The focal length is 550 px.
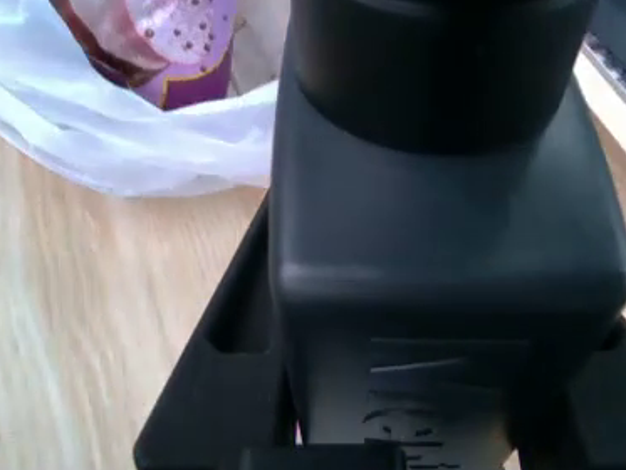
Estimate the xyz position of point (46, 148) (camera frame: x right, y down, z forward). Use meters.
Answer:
(-0.115, -0.038, 0.243)

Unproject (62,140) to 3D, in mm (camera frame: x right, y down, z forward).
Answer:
(-107, -41, 240)

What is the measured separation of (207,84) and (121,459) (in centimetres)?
18.9

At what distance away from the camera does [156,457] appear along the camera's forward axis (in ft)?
0.226

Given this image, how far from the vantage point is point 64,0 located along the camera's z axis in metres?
0.259

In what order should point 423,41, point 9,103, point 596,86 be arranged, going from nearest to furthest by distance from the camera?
1. point 423,41
2. point 9,103
3. point 596,86

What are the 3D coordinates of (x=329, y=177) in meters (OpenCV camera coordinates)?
(0.002, -0.007, 0.061)

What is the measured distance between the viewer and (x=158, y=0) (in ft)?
0.875

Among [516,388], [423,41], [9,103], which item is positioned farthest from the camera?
[9,103]

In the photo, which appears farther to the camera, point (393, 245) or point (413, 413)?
point (413, 413)

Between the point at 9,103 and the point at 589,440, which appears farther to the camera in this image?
the point at 9,103

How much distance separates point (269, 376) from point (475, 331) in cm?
3.2

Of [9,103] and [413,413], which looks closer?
[413,413]

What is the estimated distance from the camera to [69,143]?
24.1cm

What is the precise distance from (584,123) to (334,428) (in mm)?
55

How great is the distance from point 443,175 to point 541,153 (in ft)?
0.040

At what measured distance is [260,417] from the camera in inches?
2.88

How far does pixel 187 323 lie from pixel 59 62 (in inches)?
4.53

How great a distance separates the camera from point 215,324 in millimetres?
87

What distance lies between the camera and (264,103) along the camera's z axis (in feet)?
0.819

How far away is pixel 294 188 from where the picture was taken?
61mm

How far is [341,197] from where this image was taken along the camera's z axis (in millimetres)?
60
